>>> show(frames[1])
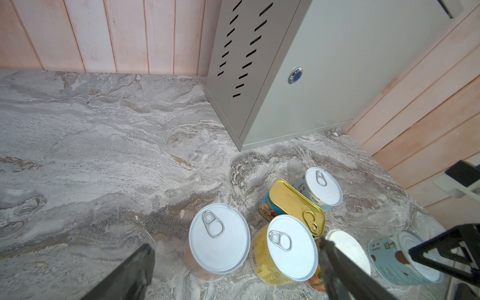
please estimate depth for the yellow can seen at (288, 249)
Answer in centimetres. About 21.9 cm
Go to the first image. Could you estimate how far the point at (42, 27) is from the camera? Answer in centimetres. About 33.1 cm
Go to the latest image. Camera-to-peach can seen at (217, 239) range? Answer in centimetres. About 20.0 cm
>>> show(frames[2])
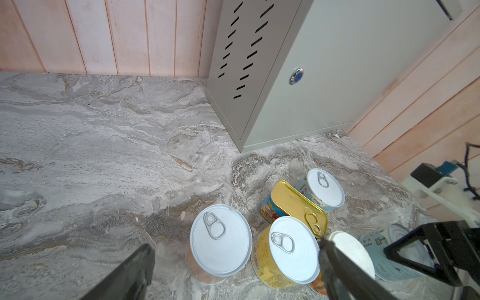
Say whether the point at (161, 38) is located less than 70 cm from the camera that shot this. Yes
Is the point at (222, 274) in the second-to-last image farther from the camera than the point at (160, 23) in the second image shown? No
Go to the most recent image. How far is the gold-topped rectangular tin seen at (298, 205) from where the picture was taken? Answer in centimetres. About 28.0 cm
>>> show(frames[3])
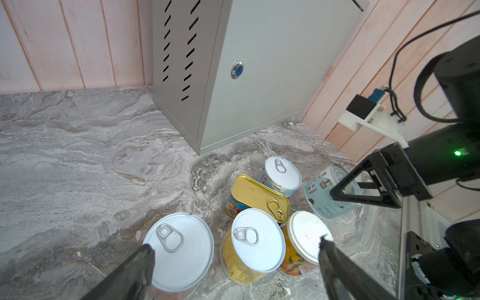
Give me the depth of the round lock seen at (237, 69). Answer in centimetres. About 27.5 cm
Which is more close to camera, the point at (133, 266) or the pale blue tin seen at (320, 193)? The point at (133, 266)
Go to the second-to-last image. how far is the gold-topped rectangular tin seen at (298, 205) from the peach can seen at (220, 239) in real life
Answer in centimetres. About 14.7 cm
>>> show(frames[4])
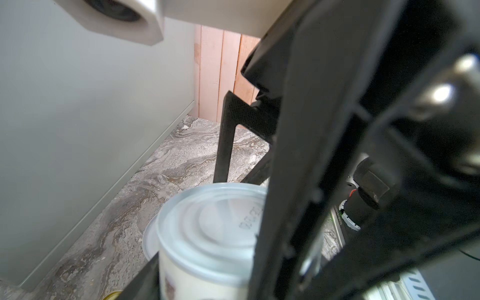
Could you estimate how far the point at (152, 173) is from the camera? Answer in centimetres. About 35.5 cm
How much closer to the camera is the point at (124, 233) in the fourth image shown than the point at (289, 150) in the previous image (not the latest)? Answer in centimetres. 23.2 cm
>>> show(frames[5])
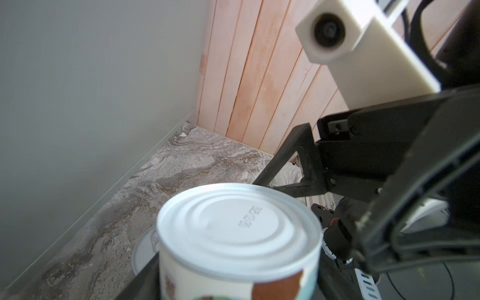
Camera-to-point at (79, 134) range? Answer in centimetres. About 21.4 cm
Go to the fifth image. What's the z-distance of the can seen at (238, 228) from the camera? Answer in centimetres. About 7.3 cm
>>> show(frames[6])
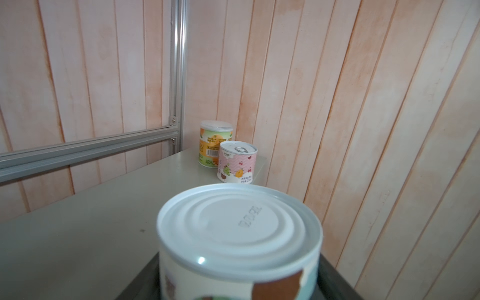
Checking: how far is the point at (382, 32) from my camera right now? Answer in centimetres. About 36.3 cm
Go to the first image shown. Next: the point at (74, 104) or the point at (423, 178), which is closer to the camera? The point at (74, 104)
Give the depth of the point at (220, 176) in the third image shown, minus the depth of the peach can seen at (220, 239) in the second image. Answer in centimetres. 15.0 cm
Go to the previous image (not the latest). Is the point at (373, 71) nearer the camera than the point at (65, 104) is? Yes
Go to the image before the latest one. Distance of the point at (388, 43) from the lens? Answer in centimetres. About 9.6 cm
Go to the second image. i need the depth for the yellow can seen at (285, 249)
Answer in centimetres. About 21.5 cm
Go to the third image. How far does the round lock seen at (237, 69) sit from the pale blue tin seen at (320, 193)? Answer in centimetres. About 24.3 cm
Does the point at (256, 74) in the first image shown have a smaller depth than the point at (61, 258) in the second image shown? No
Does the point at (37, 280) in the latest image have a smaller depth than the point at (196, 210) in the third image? Yes
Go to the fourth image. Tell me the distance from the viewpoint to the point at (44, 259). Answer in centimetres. About 20.4 cm
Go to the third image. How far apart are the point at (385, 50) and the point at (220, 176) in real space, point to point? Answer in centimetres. About 61.0 cm
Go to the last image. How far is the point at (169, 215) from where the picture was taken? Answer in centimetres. About 7.6 cm
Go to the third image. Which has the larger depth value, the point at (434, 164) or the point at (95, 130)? The point at (95, 130)
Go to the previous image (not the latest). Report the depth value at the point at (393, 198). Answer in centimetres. About 6.4 cm
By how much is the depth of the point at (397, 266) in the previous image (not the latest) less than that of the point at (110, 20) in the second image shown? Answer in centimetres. 30.7 cm
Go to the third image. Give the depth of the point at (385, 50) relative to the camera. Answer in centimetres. About 50.7 cm
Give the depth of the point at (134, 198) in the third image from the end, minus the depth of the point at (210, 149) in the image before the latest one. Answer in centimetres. -19.1 cm
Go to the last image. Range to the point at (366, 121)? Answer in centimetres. About 41.0 cm
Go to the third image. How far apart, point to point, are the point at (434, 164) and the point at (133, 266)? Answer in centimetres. About 30.8 cm
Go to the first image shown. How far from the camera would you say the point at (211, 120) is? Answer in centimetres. About 41.5 cm
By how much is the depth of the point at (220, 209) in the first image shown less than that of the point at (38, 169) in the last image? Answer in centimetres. 4.7 cm
